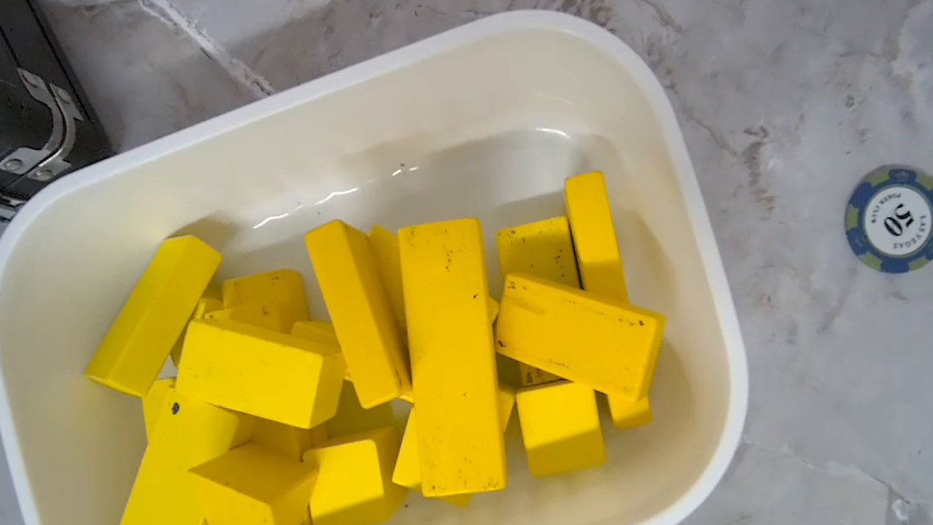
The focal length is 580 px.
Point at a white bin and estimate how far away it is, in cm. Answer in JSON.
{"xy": [454, 128], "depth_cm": 23.7}
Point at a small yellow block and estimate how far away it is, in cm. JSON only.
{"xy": [157, 311], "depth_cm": 22.2}
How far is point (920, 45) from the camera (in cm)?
23.9
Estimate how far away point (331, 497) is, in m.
0.222
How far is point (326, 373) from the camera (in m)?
0.201
